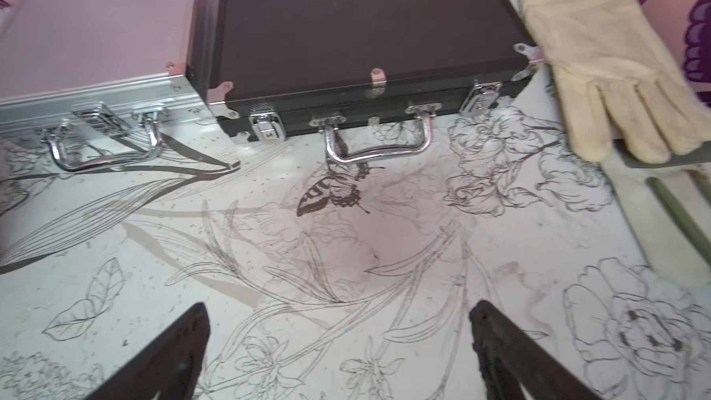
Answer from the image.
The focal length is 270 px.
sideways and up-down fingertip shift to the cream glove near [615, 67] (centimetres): right by 28 / up by 5
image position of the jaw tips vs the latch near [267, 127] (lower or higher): lower
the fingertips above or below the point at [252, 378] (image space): above
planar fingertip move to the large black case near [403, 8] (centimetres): right by 6 / up by 10
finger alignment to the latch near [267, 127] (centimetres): left by 7 / up by 1
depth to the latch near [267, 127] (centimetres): 25
